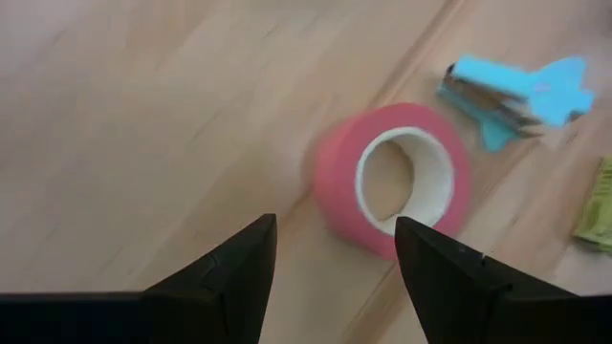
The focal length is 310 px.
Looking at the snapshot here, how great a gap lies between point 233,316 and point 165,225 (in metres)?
0.10

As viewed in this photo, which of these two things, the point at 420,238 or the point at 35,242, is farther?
the point at 35,242

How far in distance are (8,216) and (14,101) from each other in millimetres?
49

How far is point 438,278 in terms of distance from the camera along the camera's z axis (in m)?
0.08

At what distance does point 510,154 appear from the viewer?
19.1 centimetres

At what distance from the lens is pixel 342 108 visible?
165mm

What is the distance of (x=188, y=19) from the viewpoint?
0.14m

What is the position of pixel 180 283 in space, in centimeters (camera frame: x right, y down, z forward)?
(-2.6, 2.2, 6.1)

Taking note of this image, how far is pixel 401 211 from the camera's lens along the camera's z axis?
0.17 m

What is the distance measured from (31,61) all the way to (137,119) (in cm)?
4.7

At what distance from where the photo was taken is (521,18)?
190mm

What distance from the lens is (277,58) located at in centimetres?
15.6

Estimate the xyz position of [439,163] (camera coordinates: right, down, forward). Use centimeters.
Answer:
(6.4, -0.5, 15.2)

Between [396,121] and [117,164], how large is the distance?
12.9 cm

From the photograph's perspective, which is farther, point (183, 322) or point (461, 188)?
point (461, 188)

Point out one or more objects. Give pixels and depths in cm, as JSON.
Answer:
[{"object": "pink tape roll", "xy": [392, 182], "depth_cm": 17.3}, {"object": "teal stapler", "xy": [516, 91], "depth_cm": 13.6}]

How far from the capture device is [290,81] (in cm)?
15.8

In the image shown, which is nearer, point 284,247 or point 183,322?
point 183,322
